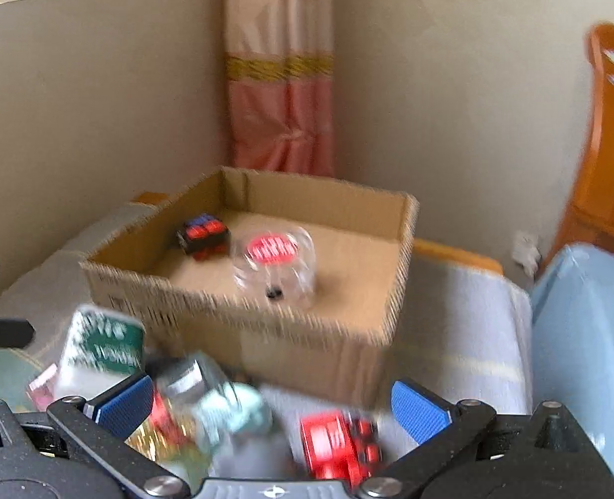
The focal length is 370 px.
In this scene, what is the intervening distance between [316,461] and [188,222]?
0.956 ft

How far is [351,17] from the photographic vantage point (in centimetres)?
90.9

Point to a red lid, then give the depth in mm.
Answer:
[272, 248], 333 mm

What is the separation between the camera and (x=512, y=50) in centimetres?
79.1

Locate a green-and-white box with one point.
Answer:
(102,349)

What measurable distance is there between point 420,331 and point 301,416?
149 mm

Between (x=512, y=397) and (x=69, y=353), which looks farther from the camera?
(x=512, y=397)

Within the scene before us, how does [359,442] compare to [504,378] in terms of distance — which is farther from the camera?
[504,378]

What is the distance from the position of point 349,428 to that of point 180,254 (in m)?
0.262

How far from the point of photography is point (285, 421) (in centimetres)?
24.9

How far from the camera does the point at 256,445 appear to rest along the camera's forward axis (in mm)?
195

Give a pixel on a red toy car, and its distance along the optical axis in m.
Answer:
[339, 444], 0.209 m

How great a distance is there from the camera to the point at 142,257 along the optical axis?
1.151 ft

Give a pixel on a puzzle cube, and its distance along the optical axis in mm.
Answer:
(202, 236), 372 mm

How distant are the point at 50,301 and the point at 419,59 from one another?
3.323ft

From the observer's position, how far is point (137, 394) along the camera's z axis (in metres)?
0.107

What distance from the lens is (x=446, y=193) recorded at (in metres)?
1.068

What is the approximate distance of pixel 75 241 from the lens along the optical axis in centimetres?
43.5

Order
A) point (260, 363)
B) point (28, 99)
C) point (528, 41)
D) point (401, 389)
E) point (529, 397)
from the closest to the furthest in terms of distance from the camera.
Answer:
point (401, 389) → point (260, 363) → point (529, 397) → point (28, 99) → point (528, 41)

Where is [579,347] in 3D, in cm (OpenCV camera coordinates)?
(55.2, 17.3, 57.8)

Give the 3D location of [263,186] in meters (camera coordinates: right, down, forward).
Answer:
(-0.054, -0.081, 0.467)

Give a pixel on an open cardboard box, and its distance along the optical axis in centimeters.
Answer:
[266, 319], 23.5 centimeters
